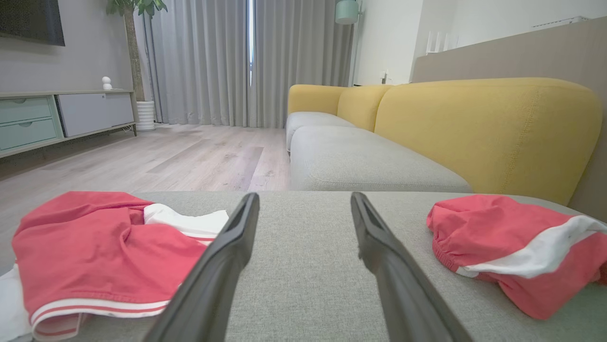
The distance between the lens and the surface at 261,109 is 3.6 meters.
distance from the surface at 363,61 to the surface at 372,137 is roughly 2.1 meters
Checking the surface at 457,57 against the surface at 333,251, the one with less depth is the surface at 333,251.
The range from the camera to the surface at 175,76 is 3.3 meters.
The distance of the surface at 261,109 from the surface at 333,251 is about 3.6 meters.
